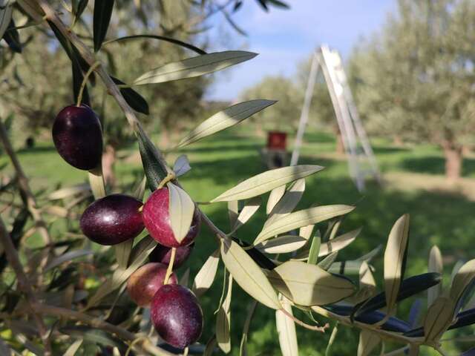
Ignore everything else; how wide is the dark purple olive at <79, 136>? Answer: Approximately 18 mm.
how long is the dark purple olive at <79, 136> Answer: Approximately 25 mm.
What's the overall length of the narrow green leaf at <194, 67>? Answer: Approximately 48 mm.
